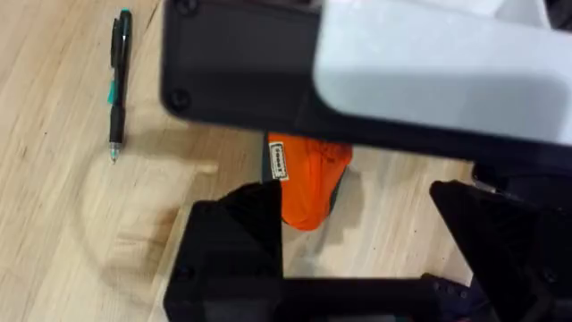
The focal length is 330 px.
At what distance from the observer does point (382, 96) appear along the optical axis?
9.1cm

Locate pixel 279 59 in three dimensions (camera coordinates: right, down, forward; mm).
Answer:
(-1, -30, 94)

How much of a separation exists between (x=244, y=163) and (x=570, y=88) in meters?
0.280

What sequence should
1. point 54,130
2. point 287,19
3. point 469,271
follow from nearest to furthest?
point 287,19, point 54,130, point 469,271

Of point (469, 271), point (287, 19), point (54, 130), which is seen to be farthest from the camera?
point (469, 271)

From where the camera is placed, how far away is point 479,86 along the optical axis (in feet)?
0.300

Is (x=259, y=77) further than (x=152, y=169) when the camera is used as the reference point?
No

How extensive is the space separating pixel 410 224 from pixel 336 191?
106 mm

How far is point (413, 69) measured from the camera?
89mm

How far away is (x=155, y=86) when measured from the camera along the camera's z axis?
325 millimetres

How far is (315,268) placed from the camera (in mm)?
358

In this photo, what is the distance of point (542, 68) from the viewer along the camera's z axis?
3.58 inches

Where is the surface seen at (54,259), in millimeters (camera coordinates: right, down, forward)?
(-211, 88, 301)

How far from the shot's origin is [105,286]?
31.0 cm

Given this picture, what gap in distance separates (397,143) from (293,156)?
0.673 ft

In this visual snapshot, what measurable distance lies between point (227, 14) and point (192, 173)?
257 mm

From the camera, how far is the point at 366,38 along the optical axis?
87 millimetres

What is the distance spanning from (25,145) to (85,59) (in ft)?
0.315

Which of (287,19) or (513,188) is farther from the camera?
(513,188)

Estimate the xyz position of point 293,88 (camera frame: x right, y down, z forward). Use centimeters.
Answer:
(0.3, -2.2, 9.6)

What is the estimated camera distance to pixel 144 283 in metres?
0.318

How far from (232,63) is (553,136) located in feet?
0.321

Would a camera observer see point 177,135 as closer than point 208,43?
No
